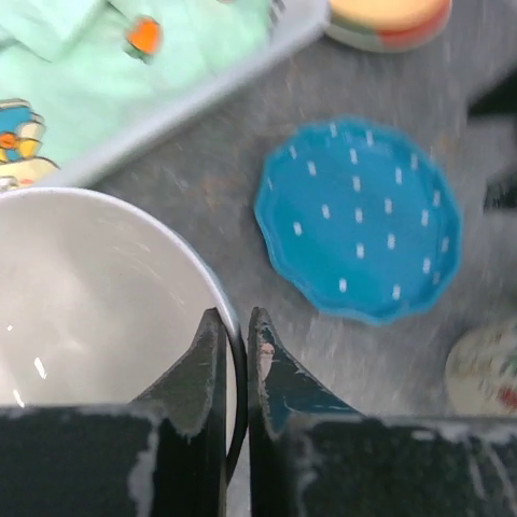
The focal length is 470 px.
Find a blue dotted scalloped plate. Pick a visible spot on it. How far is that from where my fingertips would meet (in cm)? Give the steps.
Where the fingertips would meet: at (239, 318), depth ≈ 14.9 cm
Blue dotted scalloped plate: at (357, 212), depth ≈ 43.4 cm
Forward = object depth − fingertip depth = 43.4 − 14.9 = 28.5 cm
Right of the fingertips ≈ 10.6 cm
Down from the fingertips ≈ -6.3 cm
Total distance = √(forward² + right² + down²) = √(28.5² + 10.6² + (-6.3)²) = 31.1 cm
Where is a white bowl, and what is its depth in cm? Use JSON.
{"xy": [42, 301], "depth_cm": 16.2}
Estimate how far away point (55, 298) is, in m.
0.16
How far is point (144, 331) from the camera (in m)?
0.16
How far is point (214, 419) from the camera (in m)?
0.07
